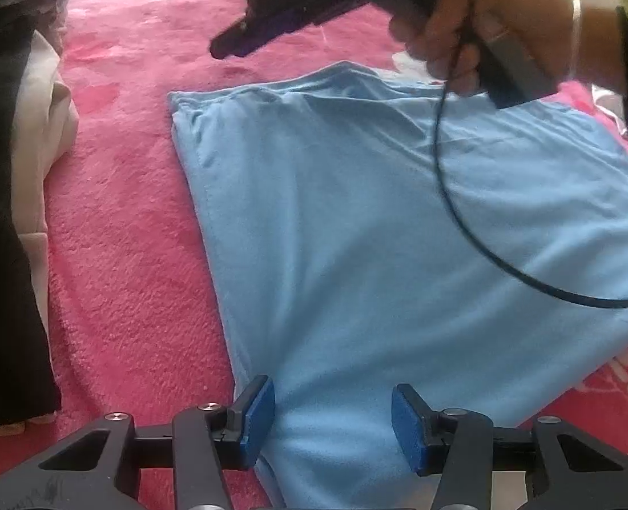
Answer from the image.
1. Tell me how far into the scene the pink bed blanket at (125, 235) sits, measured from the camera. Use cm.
Its depth is about 19.3 cm.
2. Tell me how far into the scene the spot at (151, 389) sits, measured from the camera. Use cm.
Its depth is about 14.8 cm.
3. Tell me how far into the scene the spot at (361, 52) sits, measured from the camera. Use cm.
Its depth is about 39.6 cm.
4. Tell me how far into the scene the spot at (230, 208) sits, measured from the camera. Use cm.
Its depth is about 20.9 cm.
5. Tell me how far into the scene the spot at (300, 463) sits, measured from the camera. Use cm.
Its depth is about 13.9 cm.
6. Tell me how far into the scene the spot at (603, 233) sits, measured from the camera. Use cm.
Its depth is about 27.0 cm.
